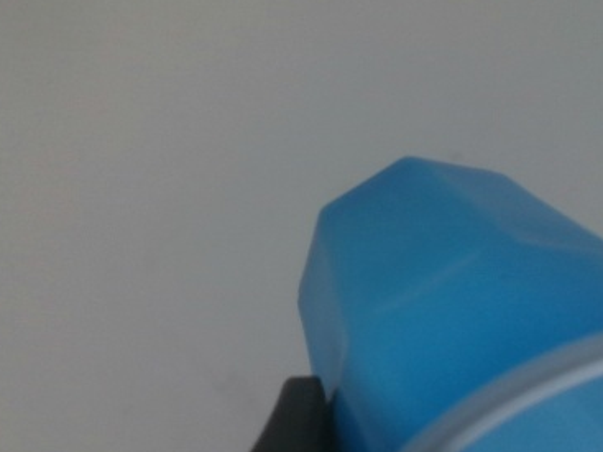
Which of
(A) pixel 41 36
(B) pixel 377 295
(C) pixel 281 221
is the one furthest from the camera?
(C) pixel 281 221

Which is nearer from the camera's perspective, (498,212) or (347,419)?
(347,419)

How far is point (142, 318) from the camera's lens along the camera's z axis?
0.786 ft

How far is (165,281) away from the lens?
0.784ft

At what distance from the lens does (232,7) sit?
0.227 metres

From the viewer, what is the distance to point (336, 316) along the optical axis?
0.611ft

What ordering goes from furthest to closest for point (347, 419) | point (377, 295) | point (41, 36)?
point (41, 36) > point (377, 295) > point (347, 419)

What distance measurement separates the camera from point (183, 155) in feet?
0.764

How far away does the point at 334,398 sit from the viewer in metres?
0.116

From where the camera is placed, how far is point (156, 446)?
0.812 ft

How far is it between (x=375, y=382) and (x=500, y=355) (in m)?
0.049

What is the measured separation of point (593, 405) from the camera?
15.6 centimetres

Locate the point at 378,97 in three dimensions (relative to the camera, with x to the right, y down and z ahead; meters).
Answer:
(0.025, -0.041, 0.240)

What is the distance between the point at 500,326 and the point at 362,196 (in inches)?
3.34

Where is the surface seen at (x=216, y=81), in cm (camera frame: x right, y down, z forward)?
(-2.6, -4.4, 23.0)

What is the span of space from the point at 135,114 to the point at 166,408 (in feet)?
0.316

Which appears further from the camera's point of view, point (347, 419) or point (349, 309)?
point (349, 309)

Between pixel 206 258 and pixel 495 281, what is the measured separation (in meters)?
0.095

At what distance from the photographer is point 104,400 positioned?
24.2cm

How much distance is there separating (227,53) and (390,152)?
0.198ft

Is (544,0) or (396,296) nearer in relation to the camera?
(396,296)

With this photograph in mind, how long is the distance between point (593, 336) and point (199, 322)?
0.402ft

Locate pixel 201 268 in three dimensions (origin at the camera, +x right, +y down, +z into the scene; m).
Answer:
(-0.032, 0.014, 0.240)
